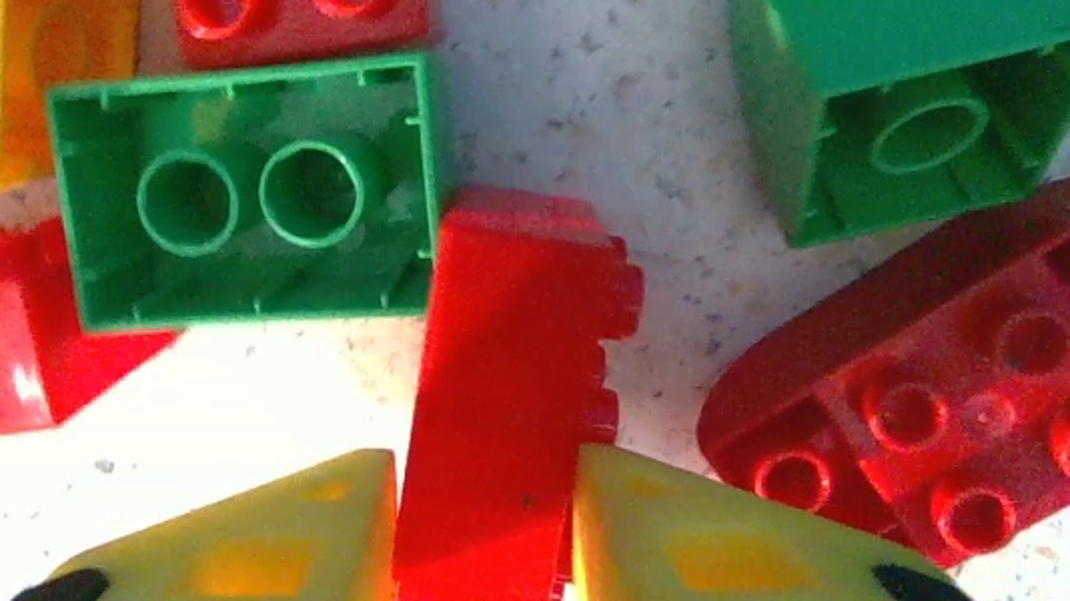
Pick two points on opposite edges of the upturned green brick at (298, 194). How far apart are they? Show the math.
True size ≈ 4.6 cm
Opposite edges: (67, 218), (444, 180)
Apparent size = √((444 - 67)² + (218 - 180)²) = 379 px
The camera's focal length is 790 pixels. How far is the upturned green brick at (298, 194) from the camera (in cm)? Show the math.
Depth = focal length · true size / apparent size = 790 · 4.6 / 379 = 9.6 cm
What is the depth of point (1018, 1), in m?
0.081
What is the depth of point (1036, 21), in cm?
7.9
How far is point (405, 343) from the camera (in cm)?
12.1
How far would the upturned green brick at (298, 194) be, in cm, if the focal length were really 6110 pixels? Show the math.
Depth = focal length · true size / apparent size = 6110 · 4.6 / 379 = 74.2 cm
